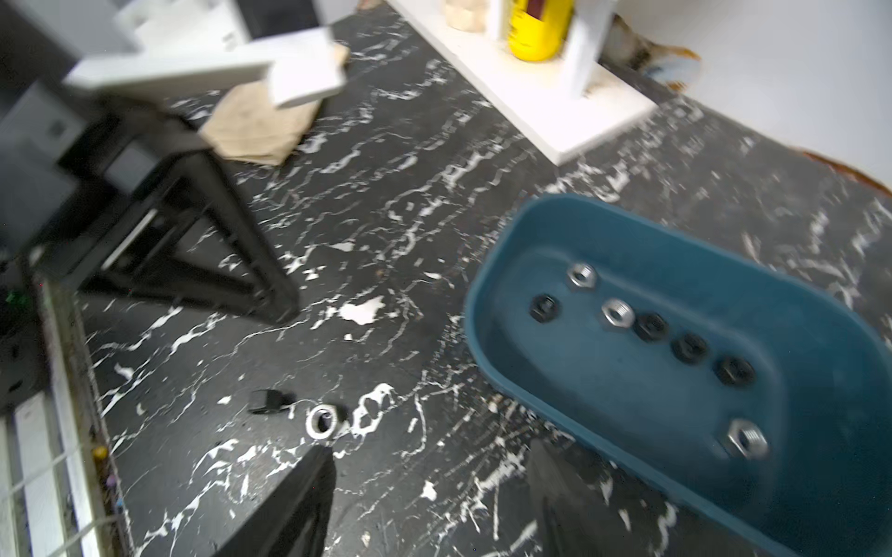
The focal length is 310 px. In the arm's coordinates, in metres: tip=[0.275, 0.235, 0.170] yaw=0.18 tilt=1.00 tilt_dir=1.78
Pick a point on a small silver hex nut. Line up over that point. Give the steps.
Small silver hex nut: pixel (321, 421)
Spot straight below the gripper: (441, 471)
Gap right in the picture ≈ -0.096 m
Gap up in the picture ≈ 0.032 m
Picture right, in the arm's axes = (cos(yaw), sin(yaw)) = (cos(0.18), sin(0.18)) = (0.984, 0.179)
Picture up, in the arm's axes = (-sin(yaw), cos(yaw)) = (-0.179, 0.984)
Move = gap right · picture right + gap up · picture up = -0.096 · (0.984, 0.179) + 0.032 · (-0.179, 0.984) = (-0.100, 0.014) m
Target = tip + move = (0.275, 0.235) + (-0.100, 0.014) = (0.175, 0.249) m
Distance to move = √((-0.100)² + 0.014²) = 0.101 m
Lined up before moving (within 0.02 m)? 0.101 ≥ 0.02, so no
